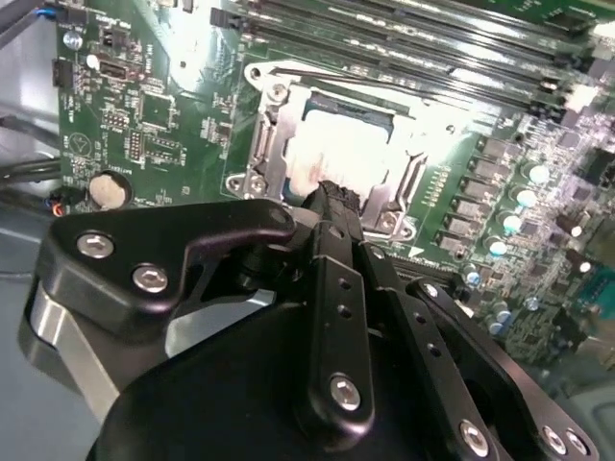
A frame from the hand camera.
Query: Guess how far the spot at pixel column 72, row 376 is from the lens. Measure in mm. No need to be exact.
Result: roughly 74 millimeters
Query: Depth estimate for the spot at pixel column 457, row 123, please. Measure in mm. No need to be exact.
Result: roughly 176 millimeters
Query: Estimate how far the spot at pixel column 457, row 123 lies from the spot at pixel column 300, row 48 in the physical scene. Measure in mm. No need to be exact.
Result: roughly 80 millimeters
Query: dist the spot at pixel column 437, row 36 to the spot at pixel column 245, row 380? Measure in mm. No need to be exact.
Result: roughly 158 millimeters
